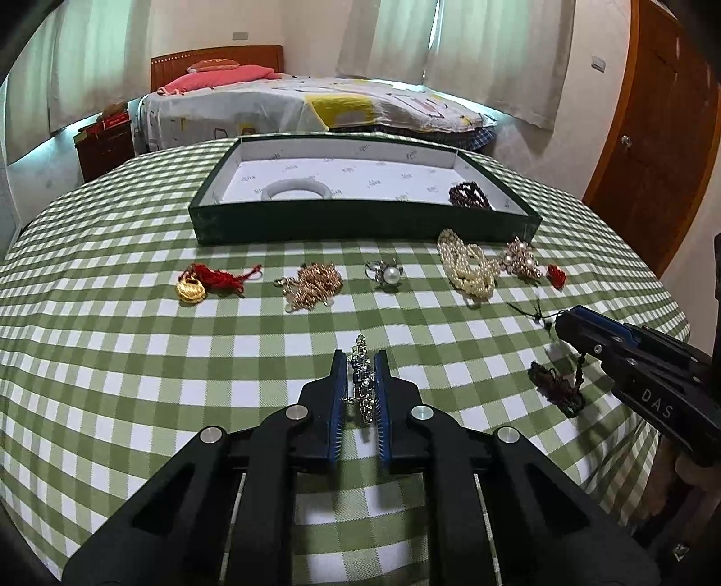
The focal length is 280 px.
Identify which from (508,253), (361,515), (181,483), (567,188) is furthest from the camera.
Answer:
(567,188)

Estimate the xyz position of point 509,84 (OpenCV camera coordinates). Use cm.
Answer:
(87.6, -121.9, 111.4)

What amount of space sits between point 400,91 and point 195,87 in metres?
1.39

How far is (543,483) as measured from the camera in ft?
0.15

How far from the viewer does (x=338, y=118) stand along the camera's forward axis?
56.6 cm

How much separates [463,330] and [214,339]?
0.493 ft

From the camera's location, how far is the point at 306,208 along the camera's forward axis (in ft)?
0.63

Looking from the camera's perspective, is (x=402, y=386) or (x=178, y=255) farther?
(x=178, y=255)

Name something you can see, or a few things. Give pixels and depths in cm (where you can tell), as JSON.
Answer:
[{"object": "silver rhinestone brooch", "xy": [363, 383], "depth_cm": 12.1}, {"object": "pearl necklace", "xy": [468, 266]}, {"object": "wooden door", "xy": [654, 135]}, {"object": "white bangle", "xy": [295, 185]}, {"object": "dark green tray", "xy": [360, 221], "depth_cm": 21.1}, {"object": "gold chain", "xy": [311, 283]}]

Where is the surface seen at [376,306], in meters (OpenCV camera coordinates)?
(0.010, 0.010, 0.173)

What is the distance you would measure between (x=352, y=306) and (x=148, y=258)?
0.17 meters

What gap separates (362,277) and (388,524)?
150 mm

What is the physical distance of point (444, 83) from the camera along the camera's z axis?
136.5 centimetres

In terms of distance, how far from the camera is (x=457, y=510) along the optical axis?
1.66 inches

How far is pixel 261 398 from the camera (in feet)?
0.40

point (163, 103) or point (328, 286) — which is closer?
point (328, 286)

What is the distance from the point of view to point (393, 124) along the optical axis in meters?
0.72

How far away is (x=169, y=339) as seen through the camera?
133mm
